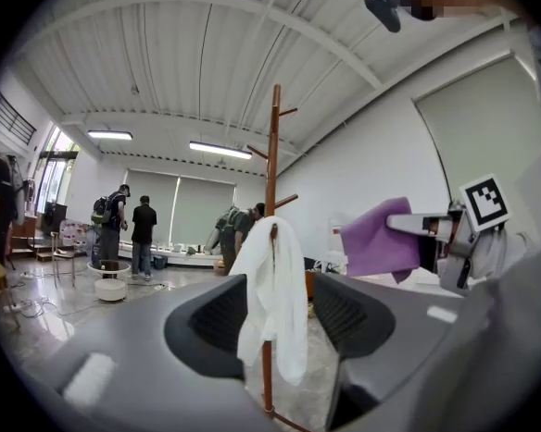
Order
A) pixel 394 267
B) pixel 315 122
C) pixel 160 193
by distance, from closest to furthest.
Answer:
1. pixel 394 267
2. pixel 315 122
3. pixel 160 193

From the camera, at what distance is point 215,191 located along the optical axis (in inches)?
152.28

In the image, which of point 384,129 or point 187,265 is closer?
point 384,129

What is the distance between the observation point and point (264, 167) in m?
3.743

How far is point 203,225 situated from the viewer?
3683 mm

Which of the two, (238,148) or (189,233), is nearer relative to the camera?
(238,148)

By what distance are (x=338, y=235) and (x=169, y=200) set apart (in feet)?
13.165

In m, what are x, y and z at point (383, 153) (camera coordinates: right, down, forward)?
(1.290, -0.711, 1.210)

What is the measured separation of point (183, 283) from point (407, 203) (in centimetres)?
307.3

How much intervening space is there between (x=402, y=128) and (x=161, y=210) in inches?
195.61

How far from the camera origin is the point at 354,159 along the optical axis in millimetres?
1601

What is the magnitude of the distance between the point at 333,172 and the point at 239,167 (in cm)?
270.4

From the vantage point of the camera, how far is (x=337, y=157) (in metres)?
1.883

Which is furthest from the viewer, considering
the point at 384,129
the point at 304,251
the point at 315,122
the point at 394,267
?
the point at 304,251

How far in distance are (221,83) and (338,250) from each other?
8.438ft

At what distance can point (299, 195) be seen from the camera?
2760 mm

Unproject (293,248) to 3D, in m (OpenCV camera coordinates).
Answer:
(0.055, 0.080, 0.335)

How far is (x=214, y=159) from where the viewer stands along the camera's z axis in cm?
334.2

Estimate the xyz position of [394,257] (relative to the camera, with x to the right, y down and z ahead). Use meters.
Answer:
(0.196, 0.071, 0.172)

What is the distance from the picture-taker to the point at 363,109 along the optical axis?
54.81 inches

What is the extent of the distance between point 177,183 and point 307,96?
3715mm

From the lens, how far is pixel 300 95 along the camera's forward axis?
1.476 metres

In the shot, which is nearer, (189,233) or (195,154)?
(195,154)
